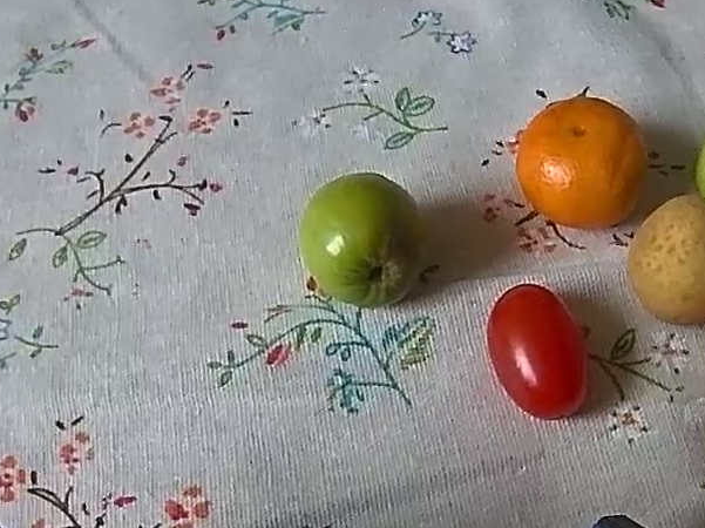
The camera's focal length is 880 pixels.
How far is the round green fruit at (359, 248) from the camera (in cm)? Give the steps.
Actual size ≈ 3.0 cm
Edges: (359, 173), (359, 306)
Size in the image = 306 − 173 = 133 px
Distance = focal length × actual size / size in the image = 880 × 3.0 / 133 = 19.8 cm
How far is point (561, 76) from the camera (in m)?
0.235
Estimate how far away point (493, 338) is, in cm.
18.5
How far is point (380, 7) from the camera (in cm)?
26.0
